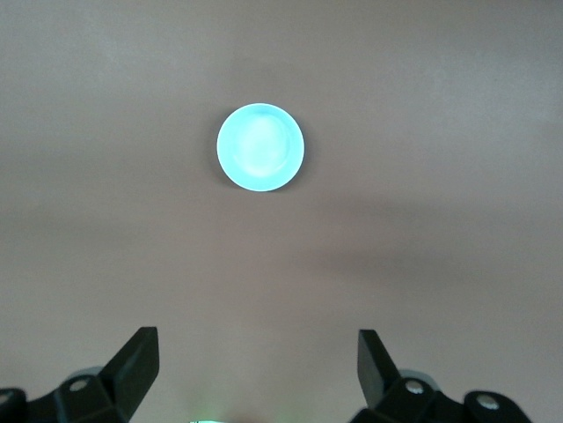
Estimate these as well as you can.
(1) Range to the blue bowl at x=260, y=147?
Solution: ~50.9 cm
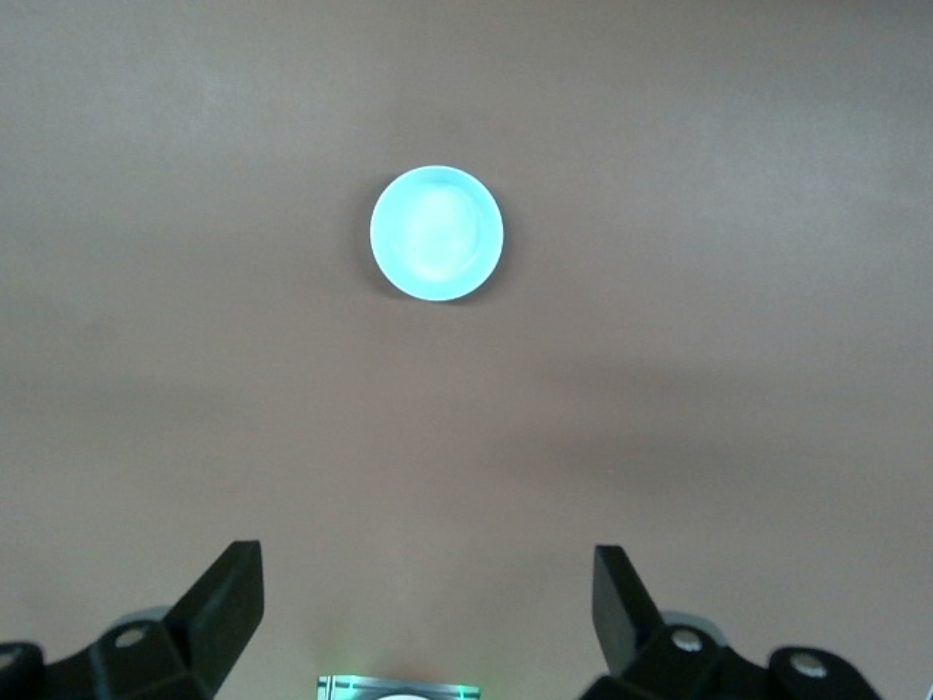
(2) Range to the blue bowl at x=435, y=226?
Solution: ~54.6 cm
